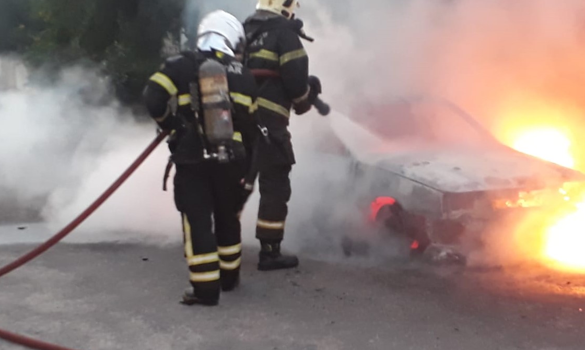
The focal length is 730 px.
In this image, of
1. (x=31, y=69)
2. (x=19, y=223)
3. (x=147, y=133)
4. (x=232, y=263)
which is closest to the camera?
(x=232, y=263)

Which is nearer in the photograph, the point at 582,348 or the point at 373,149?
the point at 582,348

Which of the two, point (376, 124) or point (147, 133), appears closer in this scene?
point (376, 124)

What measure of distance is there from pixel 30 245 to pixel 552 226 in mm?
4184

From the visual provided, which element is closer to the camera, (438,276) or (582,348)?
(582,348)

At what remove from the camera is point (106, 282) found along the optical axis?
5141mm

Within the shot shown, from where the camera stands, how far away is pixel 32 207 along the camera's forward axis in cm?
795

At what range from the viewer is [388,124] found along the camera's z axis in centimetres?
647

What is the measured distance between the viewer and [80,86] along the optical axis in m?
13.1

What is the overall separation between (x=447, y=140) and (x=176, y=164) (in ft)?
8.93

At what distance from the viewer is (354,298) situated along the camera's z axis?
4.77 metres

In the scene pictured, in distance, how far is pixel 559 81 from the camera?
26.1 ft

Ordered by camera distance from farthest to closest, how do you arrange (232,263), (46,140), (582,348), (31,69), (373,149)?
(31,69) > (46,140) > (373,149) > (232,263) > (582,348)

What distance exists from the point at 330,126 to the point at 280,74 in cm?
121

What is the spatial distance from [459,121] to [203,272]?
3089mm

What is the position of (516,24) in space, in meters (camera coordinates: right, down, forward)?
(2.54, -1.71, 8.13)

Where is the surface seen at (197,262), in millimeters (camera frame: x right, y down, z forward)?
(-577, 531, 4525)

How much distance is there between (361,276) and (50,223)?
3.33m

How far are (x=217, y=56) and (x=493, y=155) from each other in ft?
8.13

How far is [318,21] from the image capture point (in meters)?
8.19

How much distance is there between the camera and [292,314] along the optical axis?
4484 mm

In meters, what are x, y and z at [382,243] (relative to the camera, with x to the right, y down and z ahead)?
(0.71, 0.54, 5.78)

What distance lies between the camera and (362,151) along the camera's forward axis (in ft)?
19.7
